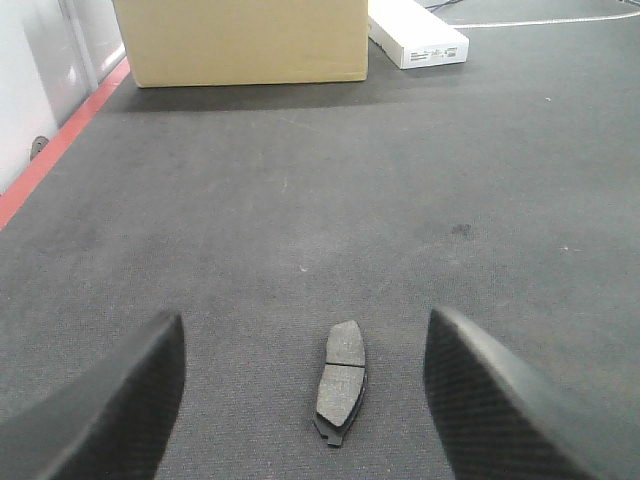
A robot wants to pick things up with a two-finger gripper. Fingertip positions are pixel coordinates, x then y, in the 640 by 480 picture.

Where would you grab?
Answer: [[311, 372], [379, 380]]

